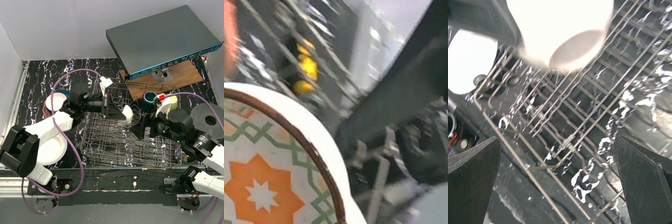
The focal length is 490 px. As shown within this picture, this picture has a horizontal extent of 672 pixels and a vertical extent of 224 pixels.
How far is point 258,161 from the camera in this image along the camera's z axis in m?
0.156

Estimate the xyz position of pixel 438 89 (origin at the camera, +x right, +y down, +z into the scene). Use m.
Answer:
(0.055, -0.011, 0.263)

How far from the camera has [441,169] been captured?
46.6cm

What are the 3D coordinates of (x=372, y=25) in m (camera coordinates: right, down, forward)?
(0.056, -0.126, 0.746)

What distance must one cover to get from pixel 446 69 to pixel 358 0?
1.674ft

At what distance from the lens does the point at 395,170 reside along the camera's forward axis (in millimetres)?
471

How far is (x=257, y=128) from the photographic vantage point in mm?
151

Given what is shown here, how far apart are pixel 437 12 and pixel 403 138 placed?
244 mm

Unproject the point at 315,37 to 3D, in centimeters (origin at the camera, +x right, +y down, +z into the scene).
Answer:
(-2.3, -8.6, 60.2)

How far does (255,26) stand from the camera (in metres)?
0.523

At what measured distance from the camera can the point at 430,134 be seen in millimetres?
454

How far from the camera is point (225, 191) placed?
0.534 feet

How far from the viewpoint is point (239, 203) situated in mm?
163

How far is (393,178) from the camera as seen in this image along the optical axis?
47.3 cm
